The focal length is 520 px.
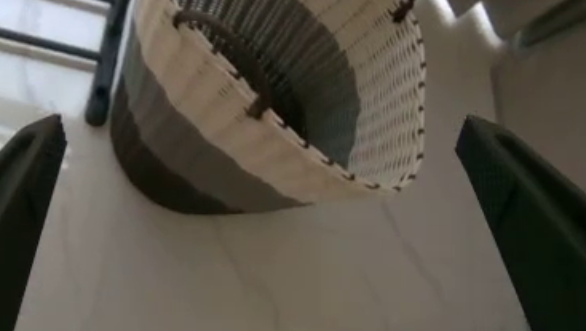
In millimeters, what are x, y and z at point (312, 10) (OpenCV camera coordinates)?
(28, -248, 826)

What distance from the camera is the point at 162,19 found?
1.905 ft

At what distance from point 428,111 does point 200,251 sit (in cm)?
68.1

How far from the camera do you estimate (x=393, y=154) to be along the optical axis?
71.9 cm

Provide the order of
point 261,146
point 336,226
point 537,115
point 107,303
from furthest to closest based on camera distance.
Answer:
point 537,115 > point 336,226 > point 107,303 > point 261,146

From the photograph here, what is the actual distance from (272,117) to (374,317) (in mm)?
614

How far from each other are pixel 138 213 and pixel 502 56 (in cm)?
108.6

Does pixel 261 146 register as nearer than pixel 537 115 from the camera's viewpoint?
Yes

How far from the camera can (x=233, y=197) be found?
77.9 centimetres

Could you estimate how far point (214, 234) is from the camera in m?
0.948

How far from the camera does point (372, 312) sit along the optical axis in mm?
1058

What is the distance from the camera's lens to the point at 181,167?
0.763 meters

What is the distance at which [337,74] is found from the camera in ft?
2.809

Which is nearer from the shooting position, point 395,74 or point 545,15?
point 395,74

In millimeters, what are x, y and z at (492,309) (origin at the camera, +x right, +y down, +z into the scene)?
(426, 311, 1200)

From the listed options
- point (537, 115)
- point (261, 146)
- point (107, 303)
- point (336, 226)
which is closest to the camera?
point (261, 146)

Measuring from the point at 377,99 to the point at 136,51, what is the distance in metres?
0.358

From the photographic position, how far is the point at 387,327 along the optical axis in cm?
106.3

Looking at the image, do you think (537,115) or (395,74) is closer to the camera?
(395,74)

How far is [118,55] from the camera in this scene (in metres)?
0.928

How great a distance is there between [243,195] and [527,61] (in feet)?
3.253

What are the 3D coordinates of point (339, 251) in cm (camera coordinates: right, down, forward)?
(8.8, 17.2, 106.4)

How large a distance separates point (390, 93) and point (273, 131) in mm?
241
